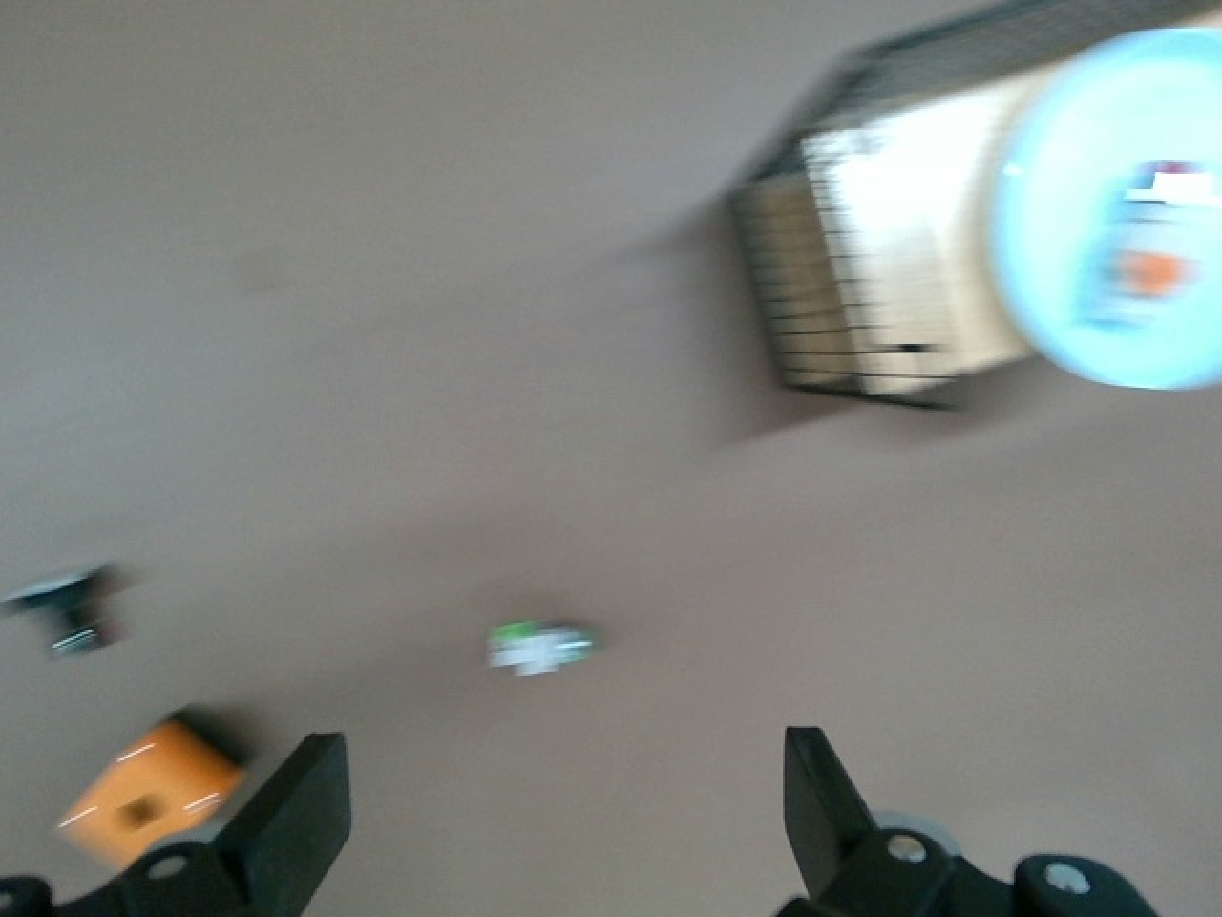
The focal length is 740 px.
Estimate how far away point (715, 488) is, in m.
0.58
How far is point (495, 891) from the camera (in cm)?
63.0
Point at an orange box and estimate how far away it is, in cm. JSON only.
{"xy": [163, 788], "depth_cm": 52.5}
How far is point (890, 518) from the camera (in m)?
0.59
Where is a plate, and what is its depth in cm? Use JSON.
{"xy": [1104, 239], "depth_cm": 39.2}
